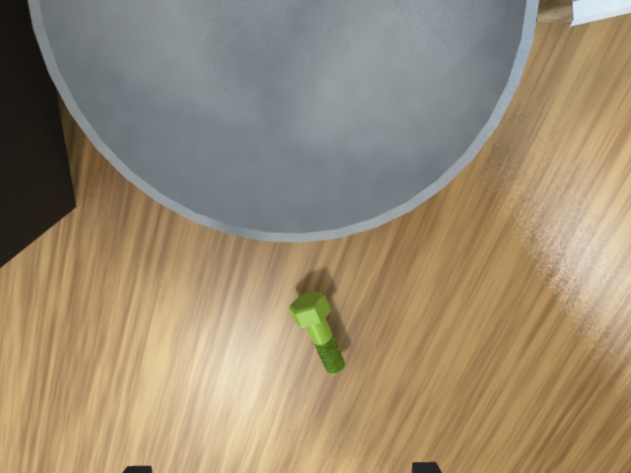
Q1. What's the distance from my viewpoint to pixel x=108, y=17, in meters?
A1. I'd say 0.167 m.

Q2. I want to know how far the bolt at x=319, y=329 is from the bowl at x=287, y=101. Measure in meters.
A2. Around 0.081 m, point to point.

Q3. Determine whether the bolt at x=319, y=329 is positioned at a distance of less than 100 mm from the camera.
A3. No.

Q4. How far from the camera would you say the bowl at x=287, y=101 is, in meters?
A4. Maybe 0.183 m.

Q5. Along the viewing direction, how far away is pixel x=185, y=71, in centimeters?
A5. 18.0 cm or so.

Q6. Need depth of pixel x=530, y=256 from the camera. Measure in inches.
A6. Looks like 8.0 in.

